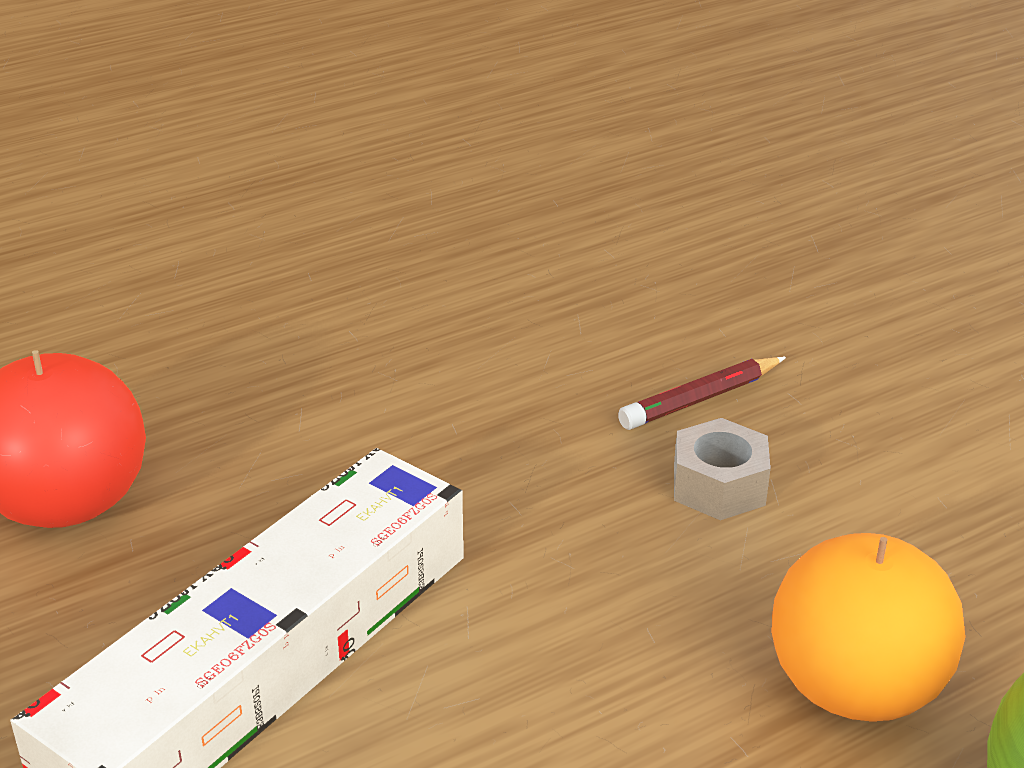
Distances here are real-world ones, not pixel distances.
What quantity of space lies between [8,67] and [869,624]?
0.722m

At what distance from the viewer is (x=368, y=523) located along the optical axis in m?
0.581

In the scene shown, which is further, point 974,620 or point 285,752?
point 974,620

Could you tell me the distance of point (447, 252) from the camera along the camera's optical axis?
81.5 cm

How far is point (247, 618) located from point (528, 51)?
584 mm

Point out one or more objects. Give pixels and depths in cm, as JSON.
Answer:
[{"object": "nut", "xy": [715, 482], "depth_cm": 63.0}]

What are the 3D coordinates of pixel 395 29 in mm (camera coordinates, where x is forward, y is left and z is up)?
(1056, 80, 243)

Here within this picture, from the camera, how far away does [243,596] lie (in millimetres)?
549

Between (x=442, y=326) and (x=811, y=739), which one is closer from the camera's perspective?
(x=811, y=739)

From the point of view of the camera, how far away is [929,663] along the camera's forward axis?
518 millimetres

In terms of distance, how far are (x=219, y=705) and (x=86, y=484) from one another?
129 mm

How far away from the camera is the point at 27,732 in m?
0.498

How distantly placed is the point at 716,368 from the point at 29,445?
31.6cm

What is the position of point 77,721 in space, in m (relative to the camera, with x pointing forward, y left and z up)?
(0.501, 0.141, -0.110)

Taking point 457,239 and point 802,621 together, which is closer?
point 802,621

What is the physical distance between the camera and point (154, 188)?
870 mm

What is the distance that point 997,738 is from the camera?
0.485m

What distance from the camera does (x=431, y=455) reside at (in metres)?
0.674
